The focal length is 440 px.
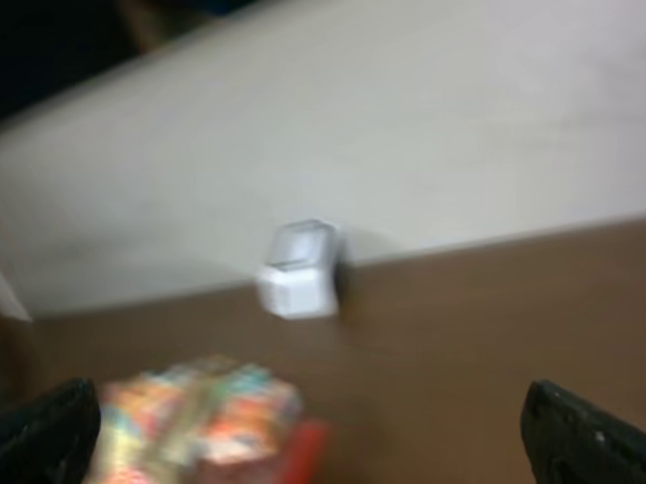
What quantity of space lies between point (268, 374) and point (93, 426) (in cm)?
40.9

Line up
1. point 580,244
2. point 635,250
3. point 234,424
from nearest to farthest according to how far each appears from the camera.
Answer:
point 234,424 < point 635,250 < point 580,244

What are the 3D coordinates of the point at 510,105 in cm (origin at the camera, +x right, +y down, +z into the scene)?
(23.1, -16.9, 54.4)

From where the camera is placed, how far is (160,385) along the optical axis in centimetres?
43.0

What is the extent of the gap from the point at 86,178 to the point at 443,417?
716mm

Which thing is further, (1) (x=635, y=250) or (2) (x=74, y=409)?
(1) (x=635, y=250)

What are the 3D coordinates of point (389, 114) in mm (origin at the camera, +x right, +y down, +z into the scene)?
(89, -170, 586)

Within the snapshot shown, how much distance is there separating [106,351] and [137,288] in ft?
0.632

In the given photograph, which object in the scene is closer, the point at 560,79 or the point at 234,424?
the point at 234,424

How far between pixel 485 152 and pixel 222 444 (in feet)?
1.530

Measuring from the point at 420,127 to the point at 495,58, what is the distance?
11.7cm

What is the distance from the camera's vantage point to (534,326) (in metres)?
0.424

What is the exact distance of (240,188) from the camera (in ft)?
2.284

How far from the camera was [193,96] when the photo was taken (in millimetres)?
650

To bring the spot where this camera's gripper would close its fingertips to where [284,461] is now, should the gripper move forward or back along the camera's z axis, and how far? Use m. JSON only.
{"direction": "forward", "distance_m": 0.218}

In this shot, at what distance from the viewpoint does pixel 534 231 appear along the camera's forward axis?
60.0cm

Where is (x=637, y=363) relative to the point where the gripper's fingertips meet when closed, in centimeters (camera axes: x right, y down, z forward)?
(24.9, 6.1, 25.3)

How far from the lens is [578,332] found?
0.399 metres

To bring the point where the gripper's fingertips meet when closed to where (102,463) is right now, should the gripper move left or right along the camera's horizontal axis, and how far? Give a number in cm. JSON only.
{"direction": "left", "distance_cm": 19.7}

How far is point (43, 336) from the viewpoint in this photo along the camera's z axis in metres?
0.830

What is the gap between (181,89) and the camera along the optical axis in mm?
650

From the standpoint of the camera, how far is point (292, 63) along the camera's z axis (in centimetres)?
59.2

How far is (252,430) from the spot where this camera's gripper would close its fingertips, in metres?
0.245

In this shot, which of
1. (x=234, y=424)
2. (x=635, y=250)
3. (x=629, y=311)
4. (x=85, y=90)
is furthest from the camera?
(x=85, y=90)

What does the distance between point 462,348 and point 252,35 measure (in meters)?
0.478

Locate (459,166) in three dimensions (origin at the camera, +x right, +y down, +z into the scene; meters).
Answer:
(0.183, -0.102, 0.591)
